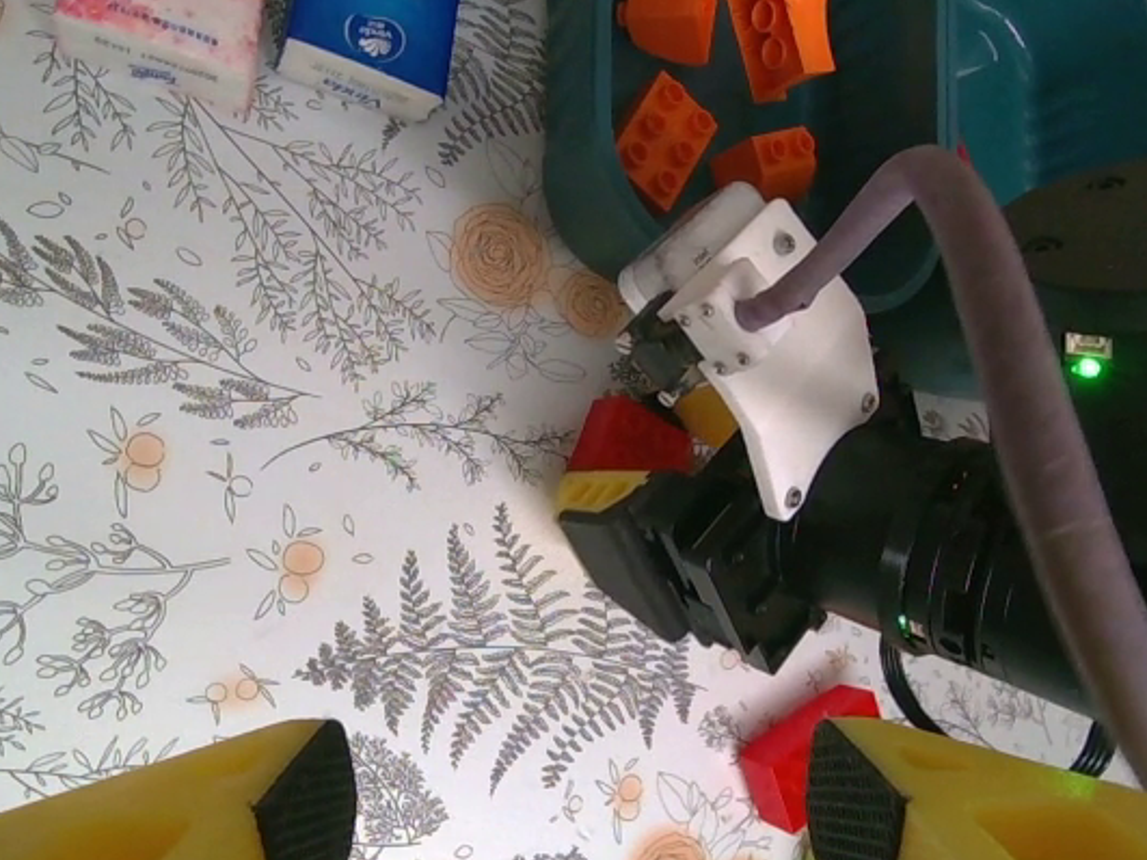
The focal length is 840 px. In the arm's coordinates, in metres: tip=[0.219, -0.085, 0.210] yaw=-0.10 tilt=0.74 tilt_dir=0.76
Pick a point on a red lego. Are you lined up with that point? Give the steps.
Red lego: pixel (778, 755)
Where the gripper would land if lowered vertically: (260, 612)
Error right in the picture ≈ 0.195 m
Error up in the picture ≈ -0.068 m
Picture right, in the arm's axes = (cos(yaw), sin(yaw)) = (cos(-0.10), sin(-0.10)) = (0.995, -0.100)
Picture up, in the arm's axes = (-sin(yaw), cos(yaw)) = (0.100, 0.995)
Move = error right × picture right + error up × picture up = 0.195 × (0.995, -0.100) + (-0.068) × (0.100, 0.995) = (0.187, -0.087) m
New position = tip + move = (0.219, -0.085) + (0.187, -0.087) = (0.406, -0.172) m
Length of the move = √(0.187² + (-0.087)²) = 0.206 m
Lined up (within 0.02 m)? 0.206 ≥ 0.02, so no
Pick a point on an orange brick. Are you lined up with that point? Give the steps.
Orange brick: pixel (668, 132)
Where the gripper would land if lowered vertically: (260, 612)
Error right in the picture ≈ 0.144 m
Error up in the picture ≈ 0.176 m
Picture right, in the arm's axes = (cos(yaw), sin(yaw)) = (cos(-0.10), sin(-0.10)) = (0.995, -0.100)
Picture up, in the arm's axes = (-sin(yaw), cos(yaw)) = (0.100, 0.995)
Move = error right × picture right + error up × picture up = 0.144 × (0.995, -0.100) + 0.176 × (0.100, 0.995) = (0.161, 0.161) m
New position = tip + move = (0.219, -0.085) + (0.161, 0.161) = (0.380, 0.076) m
Length of the move = √(0.161² + 0.161²) = 0.228 m
Lined up (within 0.02 m)? 0.228 ≥ 0.02, so no
